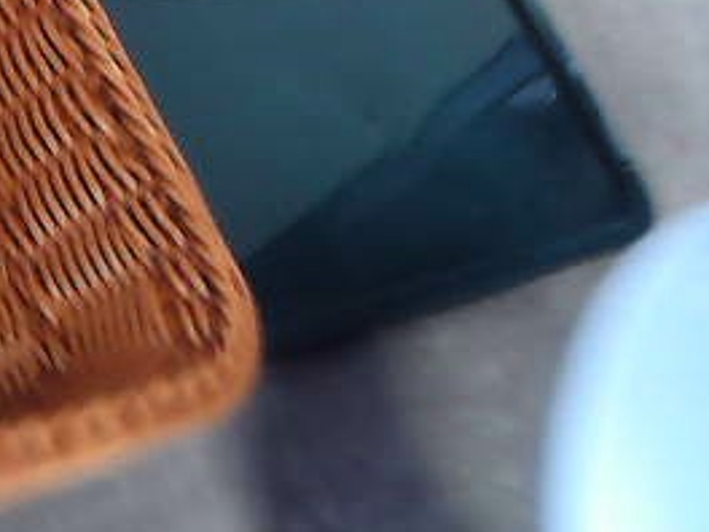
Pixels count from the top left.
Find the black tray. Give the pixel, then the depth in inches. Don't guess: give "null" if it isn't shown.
390,111, 20 inches
